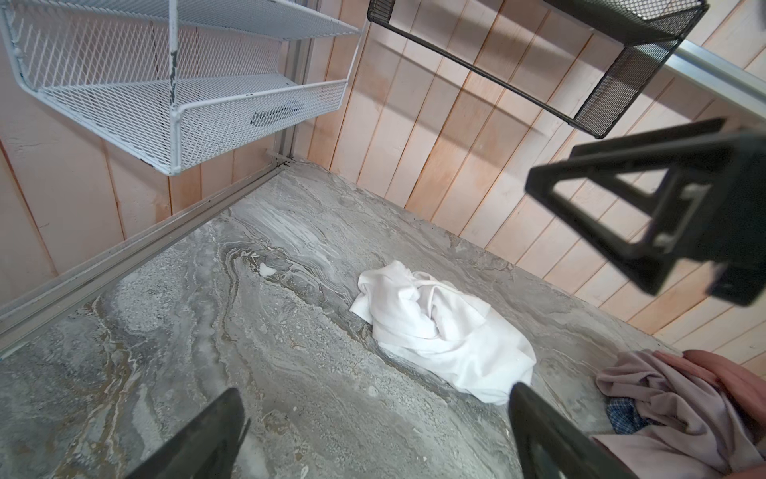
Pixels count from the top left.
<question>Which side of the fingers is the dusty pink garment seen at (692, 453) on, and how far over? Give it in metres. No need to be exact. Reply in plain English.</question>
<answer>Roughly 0.33m to the right.</answer>
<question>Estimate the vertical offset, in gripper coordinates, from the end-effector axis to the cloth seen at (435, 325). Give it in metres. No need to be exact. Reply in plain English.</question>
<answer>The gripper should go 0.11m down.</answer>
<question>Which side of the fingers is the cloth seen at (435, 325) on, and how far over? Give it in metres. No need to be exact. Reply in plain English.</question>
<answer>Roughly 0.06m to the right.</answer>
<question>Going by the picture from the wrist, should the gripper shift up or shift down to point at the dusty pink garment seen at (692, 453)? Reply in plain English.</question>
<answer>Should be down.</answer>
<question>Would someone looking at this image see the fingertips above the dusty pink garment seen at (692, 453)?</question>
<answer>Yes.</answer>
